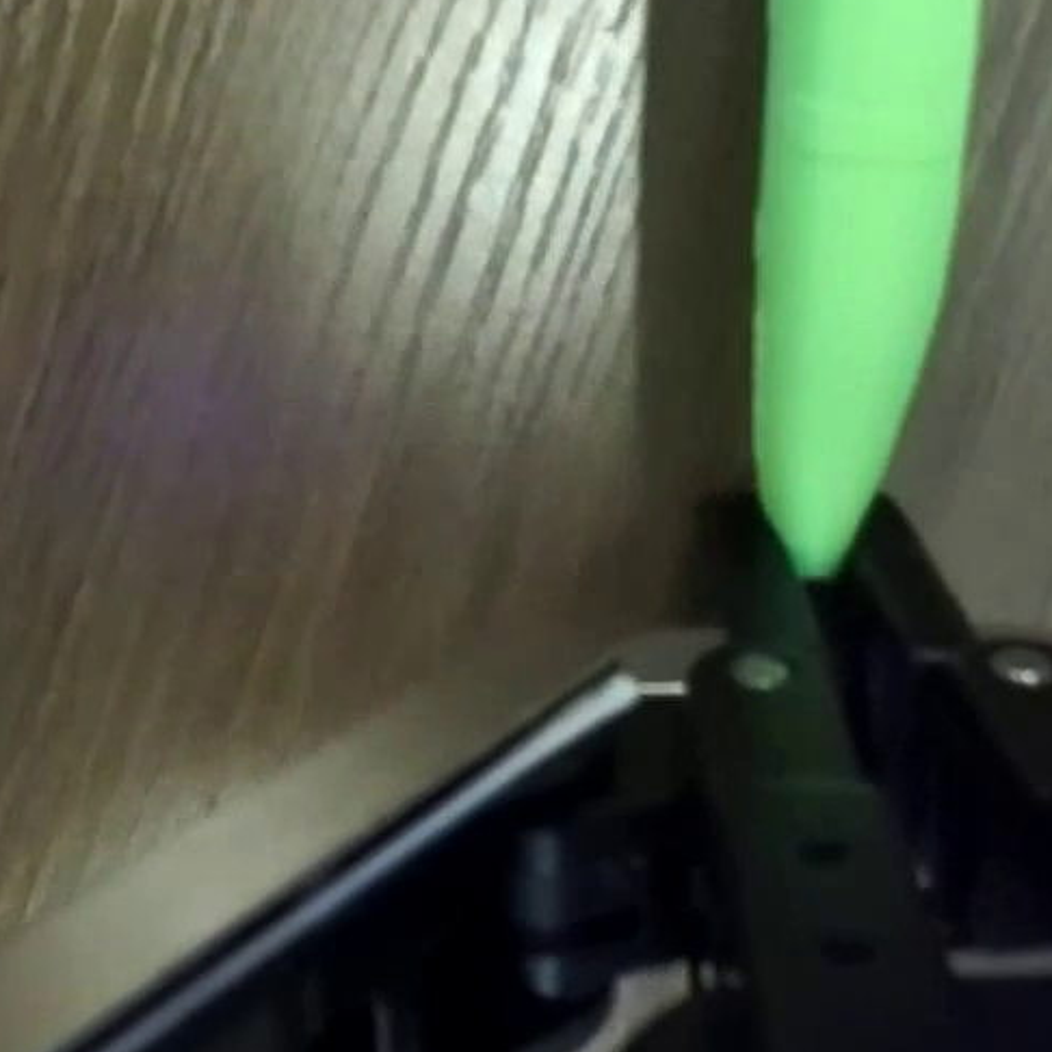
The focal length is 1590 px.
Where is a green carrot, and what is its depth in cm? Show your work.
Pixel: (875, 53)
Edges: (765, 103), (968, 118)
Size in pixels = sqrt((968 - 765)**2 + (118 - 103)**2) = 204 px
Real size ~ 1.9 cm
Depth = focal length * real size / size in pixels = 1590 * 1.9 / 204 = 14.8 cm
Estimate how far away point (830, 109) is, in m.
0.147
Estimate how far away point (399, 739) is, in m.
0.115
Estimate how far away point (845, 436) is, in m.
0.153
